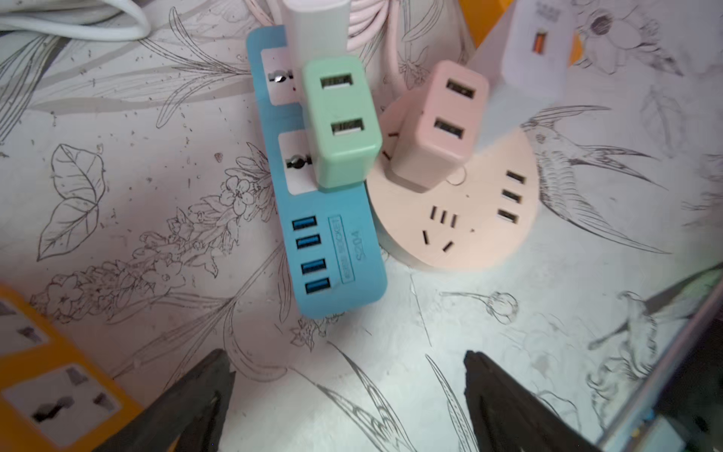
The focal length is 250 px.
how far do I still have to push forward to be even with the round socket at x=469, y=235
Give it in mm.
62
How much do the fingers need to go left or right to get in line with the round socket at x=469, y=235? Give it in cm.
right: 6.8
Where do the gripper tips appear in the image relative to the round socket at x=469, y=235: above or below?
below
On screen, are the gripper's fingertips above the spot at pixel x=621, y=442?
yes
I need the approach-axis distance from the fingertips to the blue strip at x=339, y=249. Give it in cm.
4.8
